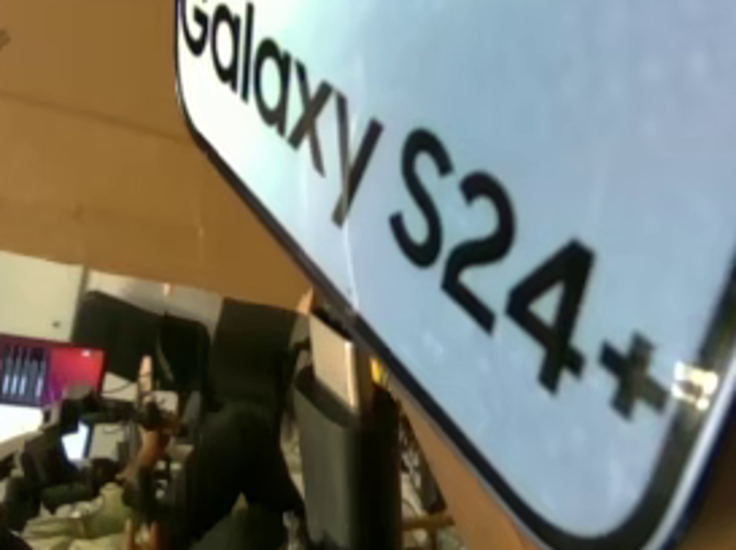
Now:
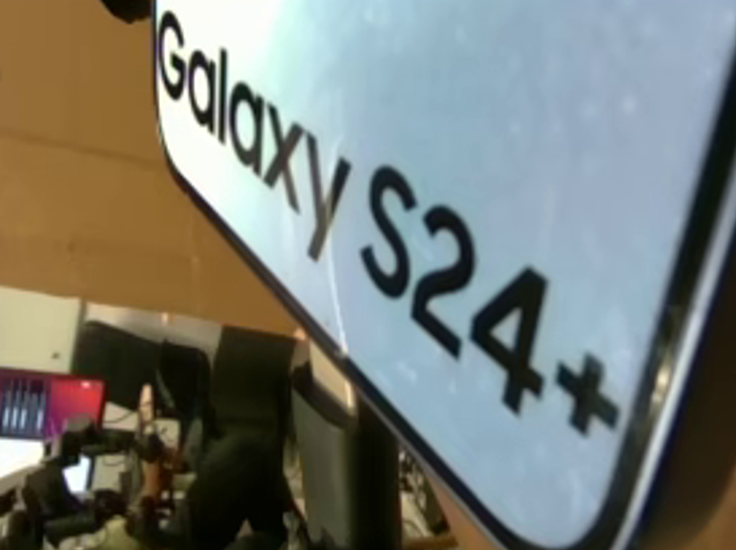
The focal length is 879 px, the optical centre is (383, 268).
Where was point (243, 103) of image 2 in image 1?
[270, 60]
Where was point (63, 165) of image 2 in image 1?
[71, 132]
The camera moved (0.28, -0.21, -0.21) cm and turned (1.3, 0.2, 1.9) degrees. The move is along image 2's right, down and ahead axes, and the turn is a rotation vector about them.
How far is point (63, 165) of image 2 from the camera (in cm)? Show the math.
In image 1: (71, 132)
Lens distortion: small
Without the rotation = (71, 132) rotated by (-1.3, -0.2, -1.9) degrees = (65, 163)
Shift in x = 65 − 63 = 2 px, too small to triangulate
Depth by eye ≈ 79.8 cm
